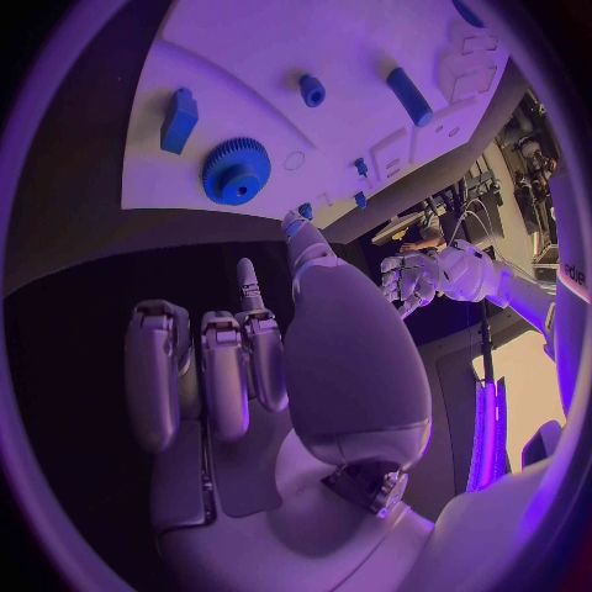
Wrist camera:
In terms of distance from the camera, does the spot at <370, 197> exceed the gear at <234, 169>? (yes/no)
Yes
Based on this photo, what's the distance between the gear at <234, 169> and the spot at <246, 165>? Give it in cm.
Approximately 0.9 cm.
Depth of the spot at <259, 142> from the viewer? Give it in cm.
Somewhere near 11.2 cm.
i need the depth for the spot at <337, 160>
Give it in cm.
Roughly 17.3 cm from the viewpoint.
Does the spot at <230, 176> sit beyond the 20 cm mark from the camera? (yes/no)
No
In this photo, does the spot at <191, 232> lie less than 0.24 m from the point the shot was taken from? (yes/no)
Yes
